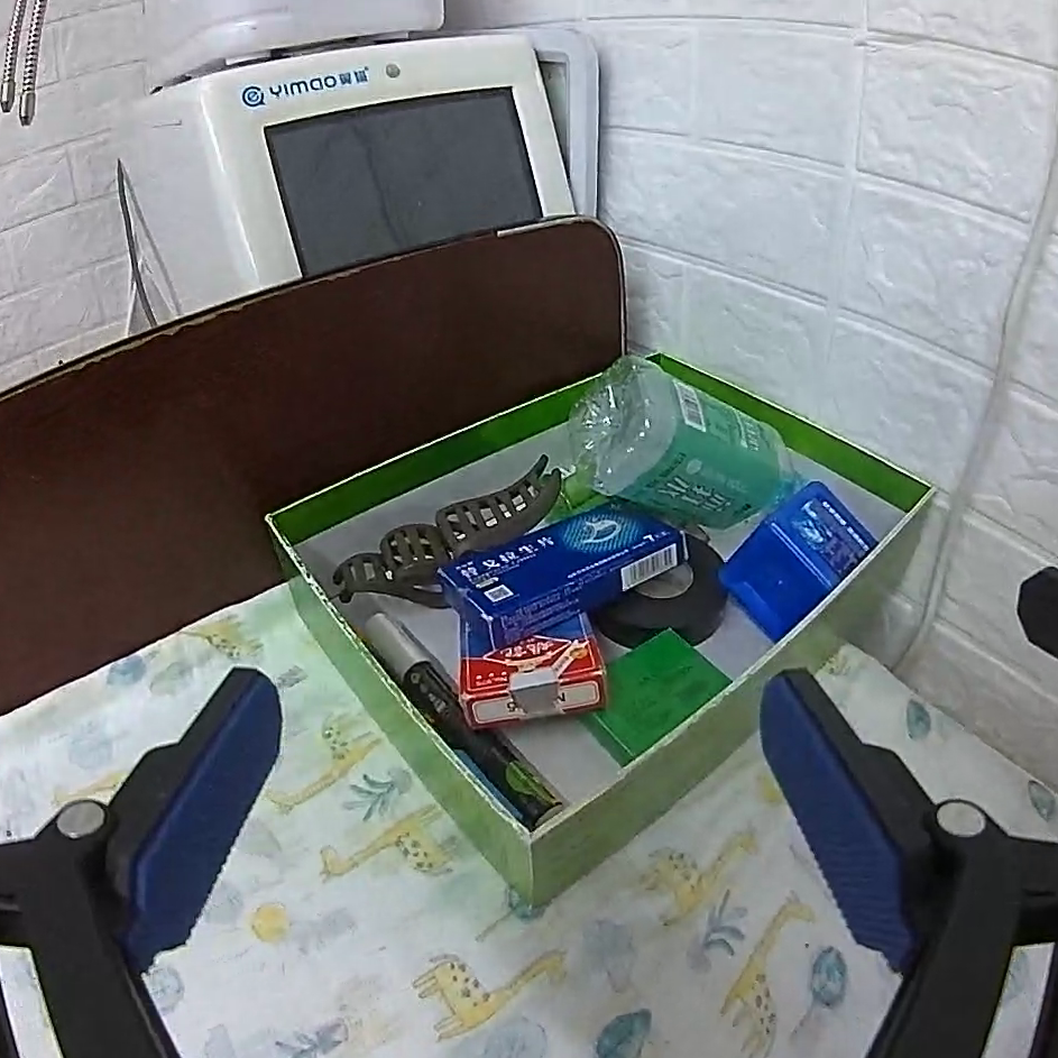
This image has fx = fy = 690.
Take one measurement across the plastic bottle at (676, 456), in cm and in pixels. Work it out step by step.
Real size ≈ 6.4 cm
Edge pixels: (647, 512), (709, 396)
Size in the image = √((709 - 647)² + (512 - 396)²) = 132 px
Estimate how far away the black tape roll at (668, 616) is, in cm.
34.1
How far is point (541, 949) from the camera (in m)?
0.213
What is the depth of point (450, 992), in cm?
19.9
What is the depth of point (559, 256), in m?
0.376
